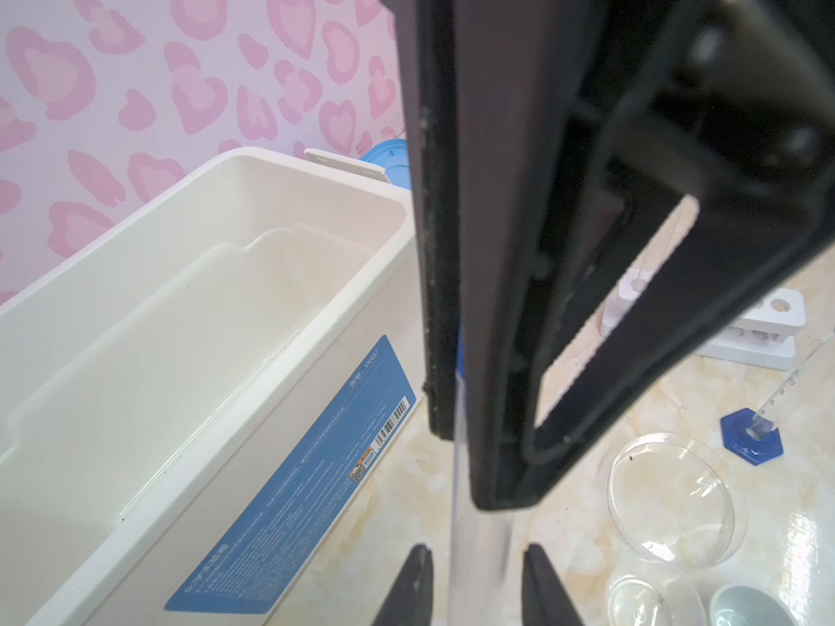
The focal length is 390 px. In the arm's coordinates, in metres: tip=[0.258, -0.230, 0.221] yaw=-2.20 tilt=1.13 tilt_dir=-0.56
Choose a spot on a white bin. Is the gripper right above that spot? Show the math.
White bin: pixel (113, 370)
Spot straight below the gripper: (470, 568)
Offset right in the picture ≈ -0.312 m
Offset up in the picture ≈ 0.166 m
Picture right, in the arm's axes = (cos(yaw), sin(yaw)) = (cos(-2.20), sin(-2.20)) = (-0.589, -0.808)
Picture up, in the arm's axes = (-sin(yaw), cos(yaw)) = (0.808, -0.589)
Move = offset right × picture right + offset up × picture up = -0.312 × (-0.589, -0.808) + 0.166 × (0.808, -0.589) = (0.318, 0.154) m
Goal = tip + move = (0.258, -0.230) + (0.318, 0.154) = (0.576, -0.076) m
Length of the move = √(0.318² + 0.154²) = 0.353 m
Lined up (within 0.02 m)? 0.353 ≥ 0.02, so no
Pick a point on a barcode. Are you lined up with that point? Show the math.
Barcode: pixel (390, 422)
Spot straight below the gripper: (470, 568)
Offset right in the picture ≈ -0.094 m
Offset up in the picture ≈ 0.134 m
Picture right, in the arm's axes = (cos(yaw), sin(yaw)) = (cos(-2.20), sin(-2.20)) = (-0.589, -0.808)
Picture up, in the arm's axes = (-sin(yaw), cos(yaw)) = (0.808, -0.589)
Move = offset right × picture right + offset up × picture up = -0.094 × (-0.589, -0.808) + 0.134 × (0.808, -0.589) = (0.164, -0.003) m
Goal = tip + move = (0.258, -0.230) + (0.164, -0.003) = (0.422, -0.233) m
Length of the move = √(0.164² + (-0.003)²) = 0.164 m
Lined up (within 0.02 m)? 0.164 ≥ 0.02, so no
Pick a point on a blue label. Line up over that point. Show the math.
Blue label: pixel (294, 478)
Spot straight below the gripper: (470, 568)
Offset right in the picture ≈ -0.130 m
Offset up in the picture ≈ 0.071 m
Picture right, in the arm's axes = (cos(yaw), sin(yaw)) = (cos(-2.20), sin(-2.20)) = (-0.589, -0.808)
Picture up, in the arm's axes = (-sin(yaw), cos(yaw)) = (0.808, -0.589)
Move = offset right × picture right + offset up × picture up = -0.130 × (-0.589, -0.808) + 0.071 × (0.808, -0.589) = (0.134, 0.063) m
Goal = tip + move = (0.258, -0.230) + (0.134, 0.063) = (0.392, -0.167) m
Length of the move = √(0.134² + 0.063²) = 0.148 m
Already lined up (within 0.02 m)? 0.148 ≥ 0.02, so no
